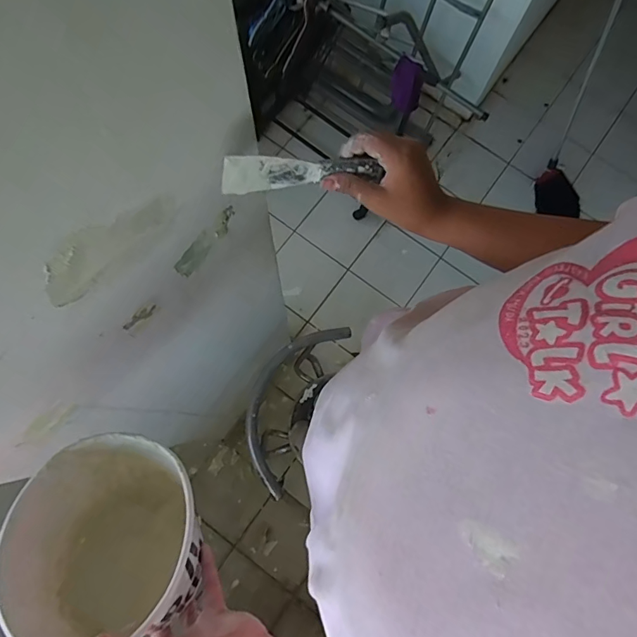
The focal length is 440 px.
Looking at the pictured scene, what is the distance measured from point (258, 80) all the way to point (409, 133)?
2.698ft

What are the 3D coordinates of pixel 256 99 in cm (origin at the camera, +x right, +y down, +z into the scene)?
(-28.6, -100.4, 204.1)

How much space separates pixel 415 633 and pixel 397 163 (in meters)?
0.369

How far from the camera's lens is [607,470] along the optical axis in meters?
0.150

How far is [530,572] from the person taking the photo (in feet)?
0.507

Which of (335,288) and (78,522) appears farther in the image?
(335,288)

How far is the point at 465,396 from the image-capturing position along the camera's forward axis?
19.4 cm

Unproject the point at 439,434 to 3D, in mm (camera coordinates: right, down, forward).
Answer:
(53, 51, 196)

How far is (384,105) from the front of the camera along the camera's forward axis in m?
2.176

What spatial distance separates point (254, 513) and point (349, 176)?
1705 millimetres

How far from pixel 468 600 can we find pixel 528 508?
41 mm

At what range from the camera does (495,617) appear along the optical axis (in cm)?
15.6

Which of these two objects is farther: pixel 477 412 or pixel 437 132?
pixel 437 132

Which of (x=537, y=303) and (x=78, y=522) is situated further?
(x=78, y=522)

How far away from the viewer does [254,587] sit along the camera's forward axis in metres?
1.713

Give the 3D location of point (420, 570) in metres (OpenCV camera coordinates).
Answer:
(0.041, 0.100, 0.177)

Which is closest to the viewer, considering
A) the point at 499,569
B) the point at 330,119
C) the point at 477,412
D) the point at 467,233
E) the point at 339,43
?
the point at 499,569

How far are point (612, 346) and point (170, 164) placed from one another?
16.96 inches

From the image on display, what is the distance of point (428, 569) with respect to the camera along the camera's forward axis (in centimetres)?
17.6

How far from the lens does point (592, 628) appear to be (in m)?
0.138

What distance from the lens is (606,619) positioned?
0.136m

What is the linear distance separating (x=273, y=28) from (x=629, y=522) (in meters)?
1.756

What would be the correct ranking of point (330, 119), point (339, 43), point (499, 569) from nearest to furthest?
point (499, 569)
point (339, 43)
point (330, 119)
